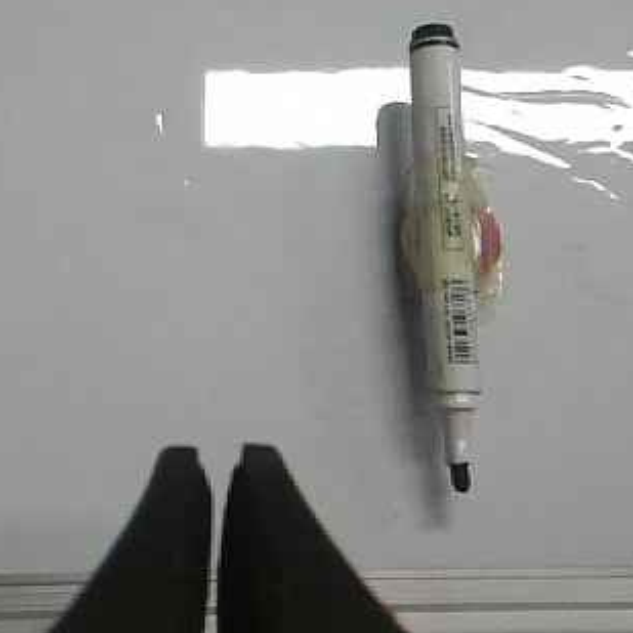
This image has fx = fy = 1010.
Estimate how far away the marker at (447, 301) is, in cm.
30.1
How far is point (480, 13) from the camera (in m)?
0.349
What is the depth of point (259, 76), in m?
0.333
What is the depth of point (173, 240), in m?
0.310
